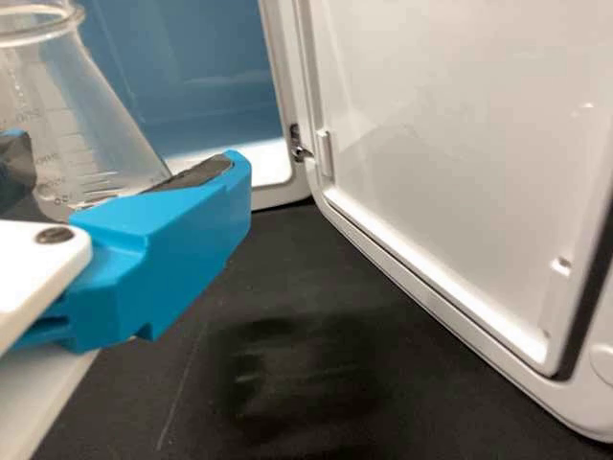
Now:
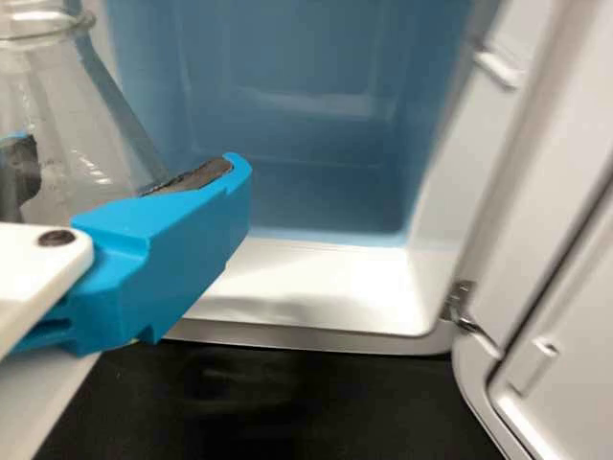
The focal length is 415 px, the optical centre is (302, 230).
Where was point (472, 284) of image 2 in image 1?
[297, 124]
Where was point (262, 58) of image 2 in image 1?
[169, 37]
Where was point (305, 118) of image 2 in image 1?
[215, 76]
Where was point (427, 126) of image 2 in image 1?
hidden
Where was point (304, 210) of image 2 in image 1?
[221, 138]
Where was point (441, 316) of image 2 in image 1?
[295, 160]
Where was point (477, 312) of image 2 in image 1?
[303, 141]
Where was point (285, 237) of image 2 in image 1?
[204, 155]
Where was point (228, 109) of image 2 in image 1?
[157, 83]
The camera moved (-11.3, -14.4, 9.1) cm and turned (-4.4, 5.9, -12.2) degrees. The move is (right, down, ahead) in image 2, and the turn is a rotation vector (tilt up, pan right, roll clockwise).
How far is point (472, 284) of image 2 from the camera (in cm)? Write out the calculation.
In image 1: (297, 124)
Lens distortion: small
Without the rotation = (297, 124) rotated by (4.4, -5.9, 12.2) degrees = (280, 86)
Parallax in y = 86 - 284 = -198 px
Pixels from centre = 86 - 230 = -144 px
Depth = (focal length * move down - pixels from centre * move ahead) / parallax = (415 * (-14.4) - (-144) * 9.1) / (-198) = (-5976 - (-1310.4)) / (-198) = -4665.6 / (-198) = 23.6 cm
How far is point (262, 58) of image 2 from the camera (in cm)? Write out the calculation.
In image 1: (169, 37)
Lens distortion: small
Without the rotation = (169, 37) rotated by (4.4, -5.9, 12.2) degrees = (165, -42)
Parallax in y = -42 - 58 = -100 px
Pixels from centre = -42 - 230 = -272 px
Depth = (focal length * move down - pixels from centre * move ahead) / parallax = (415 * (-14.4) - (-272) * 9.1) / (-100) = (-5976 - (-2475.2)) / (-100) = -3500.8 / (-100) = 35.0 cm
